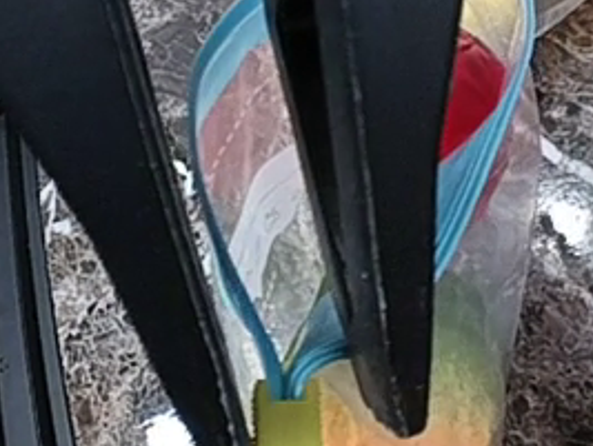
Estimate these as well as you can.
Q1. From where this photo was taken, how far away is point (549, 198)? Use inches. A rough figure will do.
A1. 10

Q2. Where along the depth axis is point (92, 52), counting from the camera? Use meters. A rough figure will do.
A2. 0.06

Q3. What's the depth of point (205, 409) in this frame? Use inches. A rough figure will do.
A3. 3

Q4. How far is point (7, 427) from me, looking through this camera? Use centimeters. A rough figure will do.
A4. 32

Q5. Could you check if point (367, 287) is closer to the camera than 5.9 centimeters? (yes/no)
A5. No.

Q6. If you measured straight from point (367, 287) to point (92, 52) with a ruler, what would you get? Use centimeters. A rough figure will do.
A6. 4

